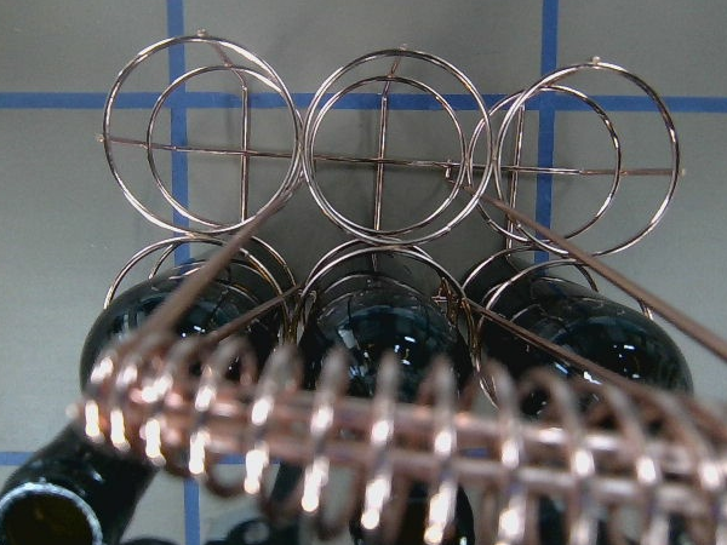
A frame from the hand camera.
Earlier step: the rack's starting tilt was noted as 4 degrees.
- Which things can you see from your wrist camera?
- I see a wire rack with a coiled handle, dark glass bottles, and a grey surface marked with blue lines.
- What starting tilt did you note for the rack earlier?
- 4 degrees
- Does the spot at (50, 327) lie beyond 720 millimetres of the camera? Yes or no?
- No.
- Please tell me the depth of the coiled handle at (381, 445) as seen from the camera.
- Roughly 117 millimetres.
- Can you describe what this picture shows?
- A copper-coloured wire rack with round rings and a coiled handle sits on a grey surface with blue lines, with dark bottles in its lower row and its upper rings empty.
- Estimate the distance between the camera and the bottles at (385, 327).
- Roughly 206 millimetres.
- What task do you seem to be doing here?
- I seem to be handling dark bottles in a wire rack, either loading or unloading them.
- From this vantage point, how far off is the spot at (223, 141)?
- Roughly 356 millimetres.
